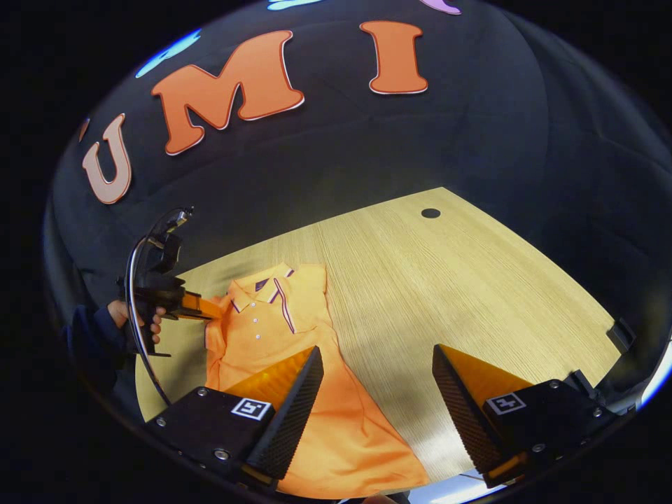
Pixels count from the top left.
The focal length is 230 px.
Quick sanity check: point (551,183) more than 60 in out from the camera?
No
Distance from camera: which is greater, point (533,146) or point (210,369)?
Point (533,146)
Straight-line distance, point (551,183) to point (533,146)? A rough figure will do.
13 in
